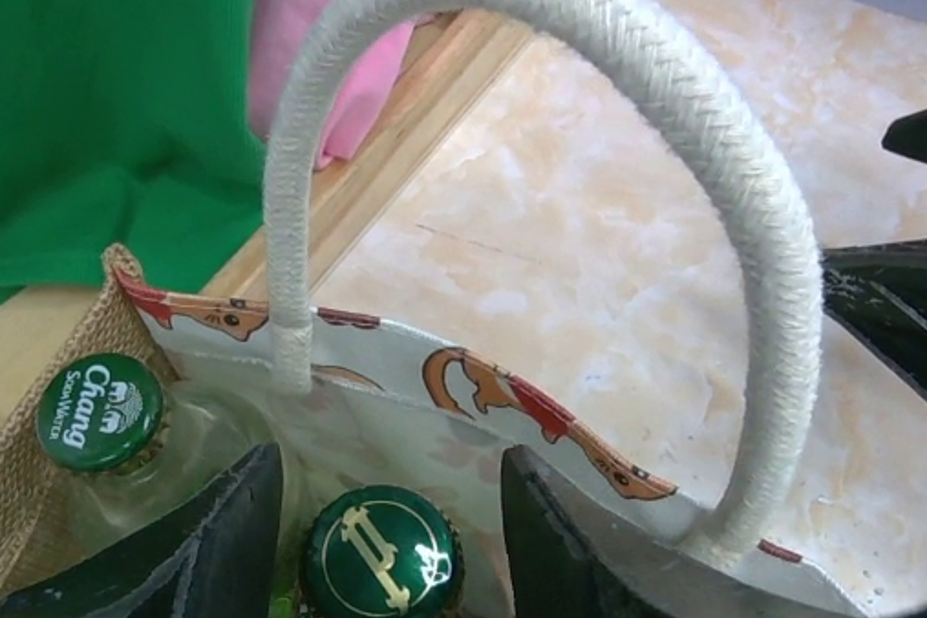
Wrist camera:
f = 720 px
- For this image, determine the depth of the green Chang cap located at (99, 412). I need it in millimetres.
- 147 millimetres
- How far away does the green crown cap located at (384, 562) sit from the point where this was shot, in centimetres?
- 11.4 centimetres
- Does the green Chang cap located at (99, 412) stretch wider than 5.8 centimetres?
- nope
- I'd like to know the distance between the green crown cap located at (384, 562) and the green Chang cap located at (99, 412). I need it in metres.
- 0.072 metres
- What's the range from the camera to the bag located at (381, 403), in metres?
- 0.202 metres
